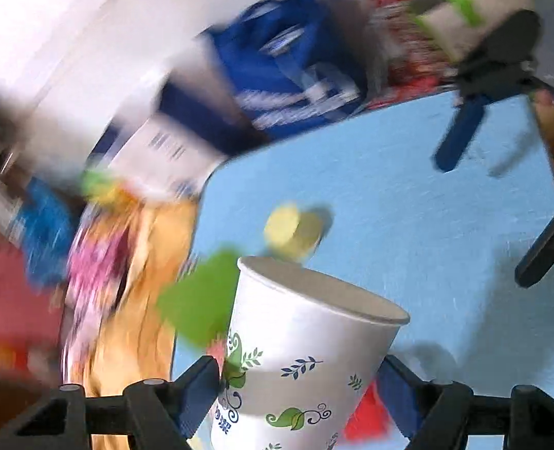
Question: What is the distance between the camera and the spot at (191, 35), in inches?
Answer: Roughly 28.7 in.

Question: For the log: distance between the spot at (232, 50) and the spot at (134, 316), in inches?
Answer: Roughly 23.9 in.

Question: What's the 3D distance the spot at (453, 156) to the spot at (191, 35), in inches?
Answer: Roughly 26.7 in.

Question: distance from camera to the spot at (99, 240), in inches?
Answer: Roughly 41.7 in.

Question: Depth reading at the spot at (453, 156), in inches?
Answer: Roughly 9.1 in.

Question: the depth at the spot at (232, 50), in inches?
Answer: Roughly 25.6 in.

Question: What's the distance from my viewpoint to the spot at (128, 340), in inches?
Answer: Roughly 30.9 in.

Question: Tell me the distance from the viewpoint to the spot at (134, 316). Give it in inches.
Answer: Roughly 32.6 in.

